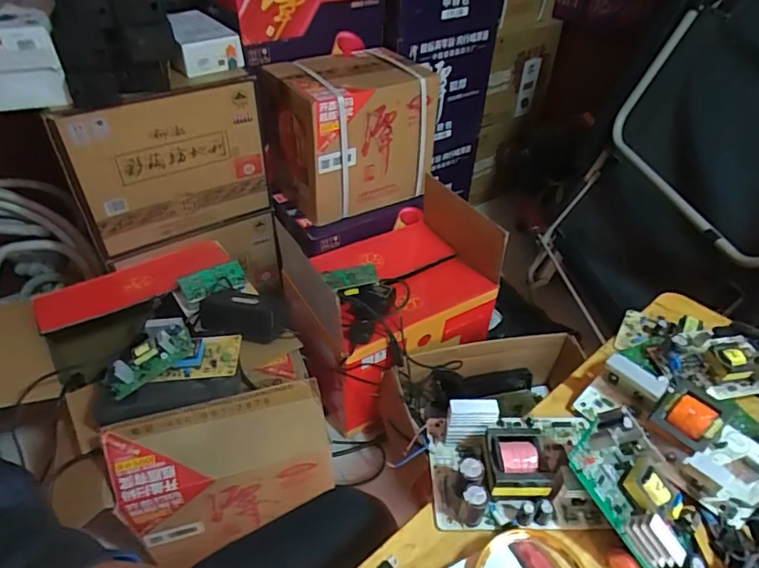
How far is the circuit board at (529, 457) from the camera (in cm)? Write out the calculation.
Endpoints: (434, 523), (607, 523)
True size ≈ 15.7 cm
Size in pixels = 607 - 434 = 173 px
Focal length ≈ 510 px
Depth = focal length × true size / size in pixels = 510 × 15.7 / 173 = 46.3 cm
